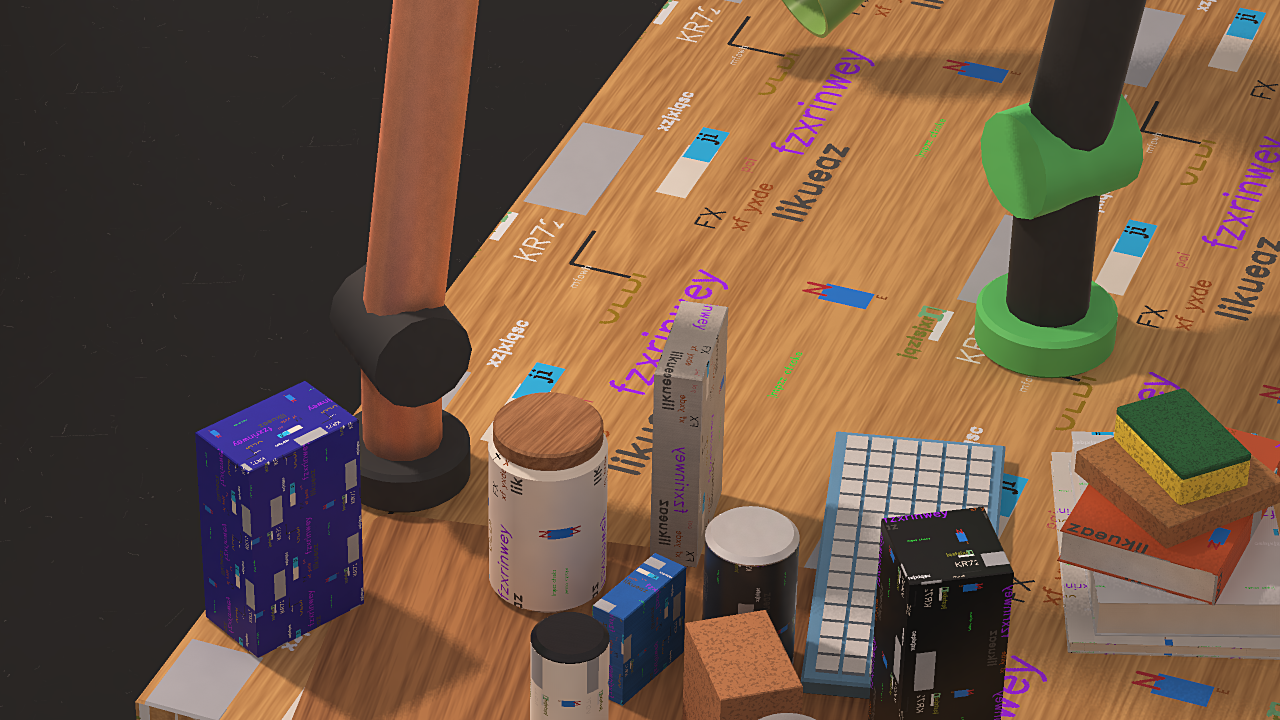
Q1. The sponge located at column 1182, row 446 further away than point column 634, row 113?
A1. No

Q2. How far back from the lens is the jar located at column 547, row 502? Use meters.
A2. 2.83

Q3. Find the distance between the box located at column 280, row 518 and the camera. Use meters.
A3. 2.80

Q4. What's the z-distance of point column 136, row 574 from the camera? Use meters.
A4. 4.40

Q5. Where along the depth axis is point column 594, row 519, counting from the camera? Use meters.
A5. 2.86

